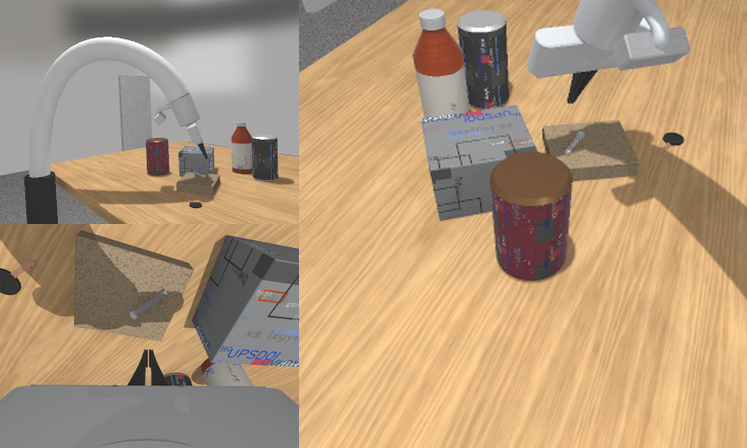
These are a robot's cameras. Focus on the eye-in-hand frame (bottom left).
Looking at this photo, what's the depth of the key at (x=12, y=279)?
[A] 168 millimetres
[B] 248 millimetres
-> A
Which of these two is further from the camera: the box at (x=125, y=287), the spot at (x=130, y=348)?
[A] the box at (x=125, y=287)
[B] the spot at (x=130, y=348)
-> B
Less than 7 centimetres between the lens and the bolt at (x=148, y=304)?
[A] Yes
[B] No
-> B
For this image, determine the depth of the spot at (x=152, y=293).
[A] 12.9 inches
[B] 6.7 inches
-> B
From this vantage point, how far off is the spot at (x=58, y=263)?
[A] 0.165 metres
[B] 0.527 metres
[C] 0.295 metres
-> A
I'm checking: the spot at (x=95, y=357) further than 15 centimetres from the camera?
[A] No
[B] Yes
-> B
